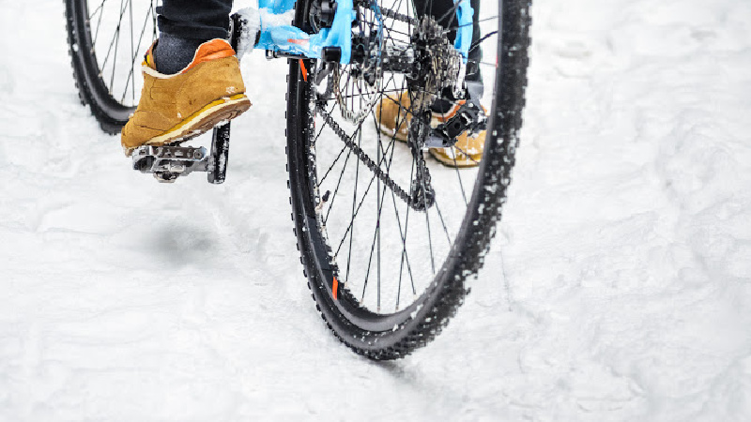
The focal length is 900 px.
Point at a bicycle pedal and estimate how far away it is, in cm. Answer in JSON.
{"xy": [186, 158], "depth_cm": 121.0}
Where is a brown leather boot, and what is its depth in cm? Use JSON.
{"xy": [187, 98], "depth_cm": 113.6}
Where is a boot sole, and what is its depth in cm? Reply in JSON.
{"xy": [201, 121], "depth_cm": 113.9}
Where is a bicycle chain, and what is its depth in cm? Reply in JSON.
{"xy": [377, 169], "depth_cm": 124.2}
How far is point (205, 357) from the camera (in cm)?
107.0
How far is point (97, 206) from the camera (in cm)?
139.3
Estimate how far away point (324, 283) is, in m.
1.220
